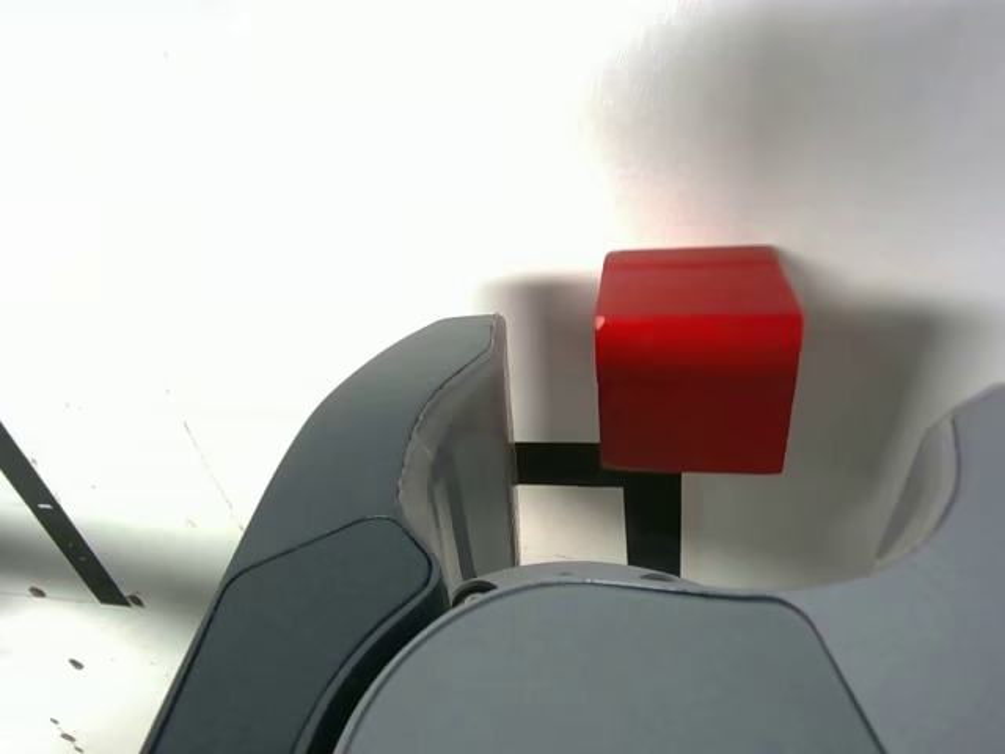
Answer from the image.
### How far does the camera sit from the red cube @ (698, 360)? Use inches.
~4.9 in

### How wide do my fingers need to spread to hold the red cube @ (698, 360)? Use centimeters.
~4.0 cm

